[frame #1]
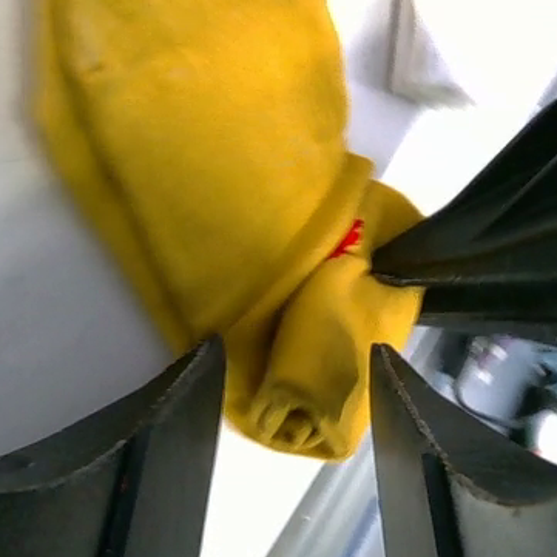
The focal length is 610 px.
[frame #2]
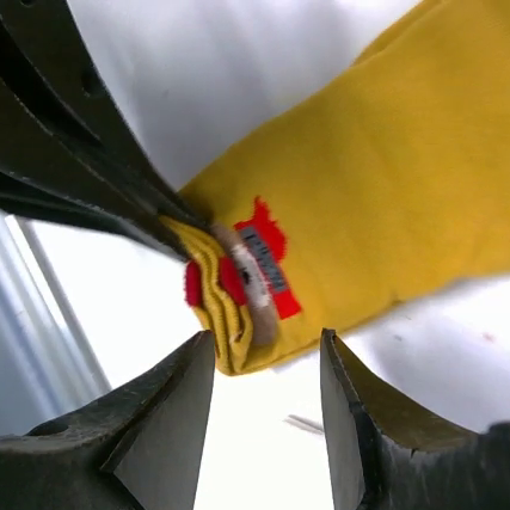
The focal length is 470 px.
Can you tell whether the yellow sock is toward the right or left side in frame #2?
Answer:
Right
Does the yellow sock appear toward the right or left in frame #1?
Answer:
Left
